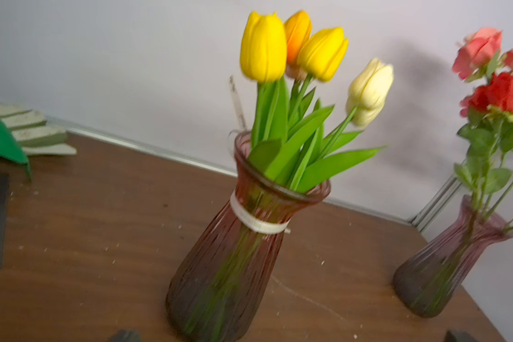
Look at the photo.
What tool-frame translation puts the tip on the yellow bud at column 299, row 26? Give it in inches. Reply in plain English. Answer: Should be 0.4 inches to the right, 2.4 inches up and 9.1 inches forward.
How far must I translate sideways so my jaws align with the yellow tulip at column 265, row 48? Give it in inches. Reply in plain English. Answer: 0.6 inches to the left.
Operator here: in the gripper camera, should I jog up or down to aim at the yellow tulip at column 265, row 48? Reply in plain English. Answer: Nudge it up.
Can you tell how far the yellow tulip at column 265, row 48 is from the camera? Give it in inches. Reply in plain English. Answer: About 8.4 inches from the camera.
